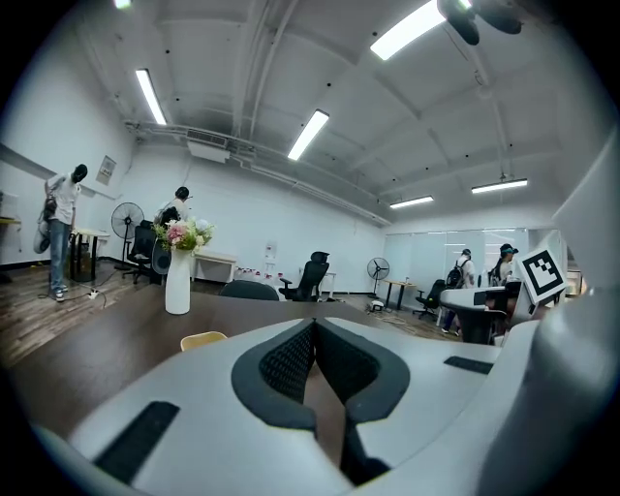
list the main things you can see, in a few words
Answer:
table, flowers in a vase, office chairs, fans, people, ceiling lights
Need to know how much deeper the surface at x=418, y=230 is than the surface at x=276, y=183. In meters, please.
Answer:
0.53 m.
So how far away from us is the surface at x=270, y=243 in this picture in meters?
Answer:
3.34 m.
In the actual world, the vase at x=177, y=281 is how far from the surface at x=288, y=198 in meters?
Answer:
3.47 m.
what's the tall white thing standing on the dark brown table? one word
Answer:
vase
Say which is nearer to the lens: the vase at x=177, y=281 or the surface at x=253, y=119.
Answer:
The vase at x=177, y=281.
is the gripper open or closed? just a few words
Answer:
closed, fingertips touching
